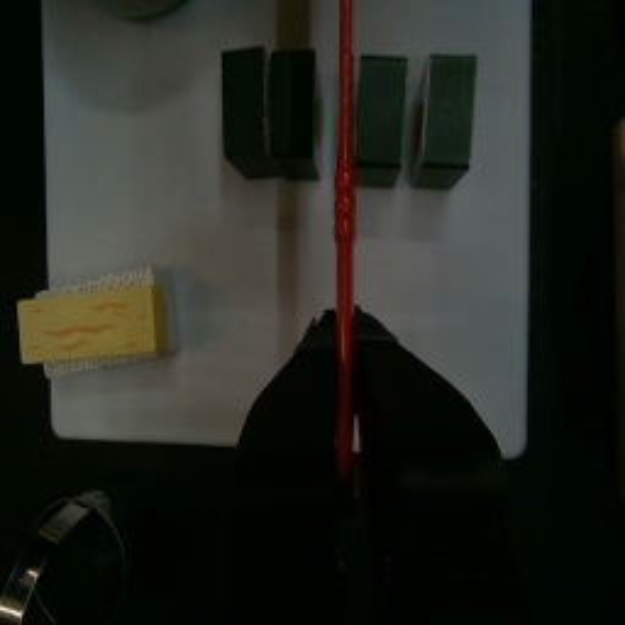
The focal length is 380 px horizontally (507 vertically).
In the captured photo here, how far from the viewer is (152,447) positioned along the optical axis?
0.699ft

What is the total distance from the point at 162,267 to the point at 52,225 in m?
0.070

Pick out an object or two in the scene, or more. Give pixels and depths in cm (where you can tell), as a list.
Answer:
- yellow block [93,323]: 17.5 cm
- thin red knife [340,172]

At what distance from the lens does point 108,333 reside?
6.91 inches

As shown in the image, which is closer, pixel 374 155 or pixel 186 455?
pixel 374 155

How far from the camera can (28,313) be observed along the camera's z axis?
0.176 meters

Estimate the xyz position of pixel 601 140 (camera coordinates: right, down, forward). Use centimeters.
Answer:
(14.1, -6.2, 18.3)

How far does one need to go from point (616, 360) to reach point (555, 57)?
0.115 metres

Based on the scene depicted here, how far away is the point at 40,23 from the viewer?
0.712 feet

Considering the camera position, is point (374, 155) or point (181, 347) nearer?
point (374, 155)

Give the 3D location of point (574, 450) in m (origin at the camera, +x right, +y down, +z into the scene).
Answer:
(0.131, 0.051, 0.188)

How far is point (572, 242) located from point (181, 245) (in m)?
0.200

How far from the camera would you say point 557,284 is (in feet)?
0.614

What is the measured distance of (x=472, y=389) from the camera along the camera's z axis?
0.193 m

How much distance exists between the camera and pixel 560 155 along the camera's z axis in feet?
0.609

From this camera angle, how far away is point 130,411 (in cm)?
21.4

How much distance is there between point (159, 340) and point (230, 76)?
95mm
